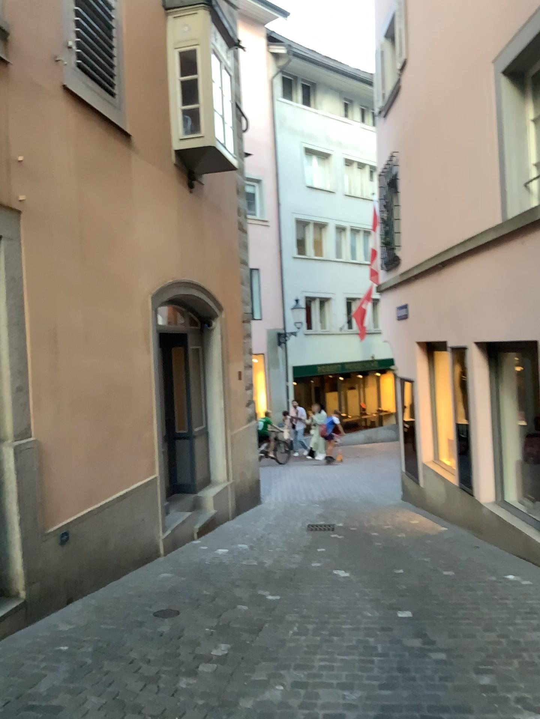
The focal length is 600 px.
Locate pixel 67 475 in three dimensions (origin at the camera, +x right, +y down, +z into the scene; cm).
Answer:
(-153, 93, 457)

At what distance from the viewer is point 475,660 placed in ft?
10.8

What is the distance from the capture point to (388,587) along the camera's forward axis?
474 cm

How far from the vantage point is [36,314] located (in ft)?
14.1

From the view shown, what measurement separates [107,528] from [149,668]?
1.84m

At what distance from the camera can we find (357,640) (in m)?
3.65

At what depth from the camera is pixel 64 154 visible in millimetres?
4730

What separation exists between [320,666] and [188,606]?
136 centimetres

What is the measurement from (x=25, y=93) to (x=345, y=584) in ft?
14.4

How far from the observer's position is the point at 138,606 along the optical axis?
4.33m

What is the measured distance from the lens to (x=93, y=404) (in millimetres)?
4980

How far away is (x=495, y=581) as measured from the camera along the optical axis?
4.82m

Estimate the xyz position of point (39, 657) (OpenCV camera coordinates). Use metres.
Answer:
(-1.31, 1.74, 3.44)

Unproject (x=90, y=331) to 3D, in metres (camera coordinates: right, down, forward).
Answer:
(-1.48, -0.17, 5.00)

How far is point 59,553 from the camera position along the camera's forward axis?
438 cm

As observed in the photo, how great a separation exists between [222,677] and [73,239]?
3340 millimetres
